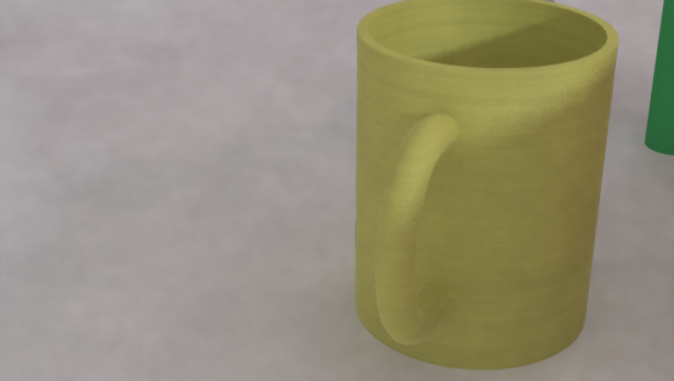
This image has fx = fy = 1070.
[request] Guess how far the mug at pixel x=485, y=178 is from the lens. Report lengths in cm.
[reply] 28.0 centimeters
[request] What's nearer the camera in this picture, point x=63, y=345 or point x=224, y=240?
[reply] point x=63, y=345
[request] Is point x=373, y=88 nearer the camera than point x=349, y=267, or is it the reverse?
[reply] point x=373, y=88
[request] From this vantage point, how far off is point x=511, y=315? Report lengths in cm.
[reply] 29.9 centimeters
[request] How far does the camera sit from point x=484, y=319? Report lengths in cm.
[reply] 29.9 centimeters
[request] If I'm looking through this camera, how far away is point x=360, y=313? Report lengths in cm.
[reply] 32.8 centimeters
